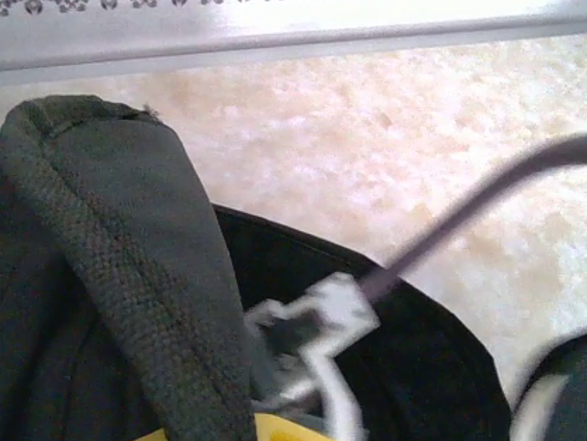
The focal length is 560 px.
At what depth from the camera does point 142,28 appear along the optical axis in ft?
1.575

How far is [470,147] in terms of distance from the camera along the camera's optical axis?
537mm

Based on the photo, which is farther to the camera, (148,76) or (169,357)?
(148,76)

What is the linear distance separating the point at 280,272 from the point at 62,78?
0.935 ft

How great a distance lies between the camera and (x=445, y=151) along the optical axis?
525mm

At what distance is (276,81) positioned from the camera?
51.1 centimetres

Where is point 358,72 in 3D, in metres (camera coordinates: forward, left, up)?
(0.546, -0.061, 0.141)

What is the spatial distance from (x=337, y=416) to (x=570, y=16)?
0.667m

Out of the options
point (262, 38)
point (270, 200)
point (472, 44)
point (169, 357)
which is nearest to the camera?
point (169, 357)

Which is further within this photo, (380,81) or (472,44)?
(472,44)

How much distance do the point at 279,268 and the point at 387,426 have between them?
0.343 ft

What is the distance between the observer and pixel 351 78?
53.9 centimetres

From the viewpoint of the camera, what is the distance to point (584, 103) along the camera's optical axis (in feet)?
2.014

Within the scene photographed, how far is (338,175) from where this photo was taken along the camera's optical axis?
1.564 ft

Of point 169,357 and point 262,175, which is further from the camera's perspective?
point 262,175

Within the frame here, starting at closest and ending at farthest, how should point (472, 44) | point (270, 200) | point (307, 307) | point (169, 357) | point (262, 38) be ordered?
point (169, 357) → point (307, 307) → point (270, 200) → point (262, 38) → point (472, 44)

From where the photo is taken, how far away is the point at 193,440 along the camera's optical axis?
0.065 m

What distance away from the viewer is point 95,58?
474mm

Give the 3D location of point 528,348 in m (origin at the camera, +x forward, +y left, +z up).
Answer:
(0.445, -0.181, -0.100)

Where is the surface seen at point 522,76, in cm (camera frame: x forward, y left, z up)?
(60.9, -23.8, 14.9)

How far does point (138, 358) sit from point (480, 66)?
597 millimetres

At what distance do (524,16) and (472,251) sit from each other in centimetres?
33.8

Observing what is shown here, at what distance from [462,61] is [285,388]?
1.594 feet
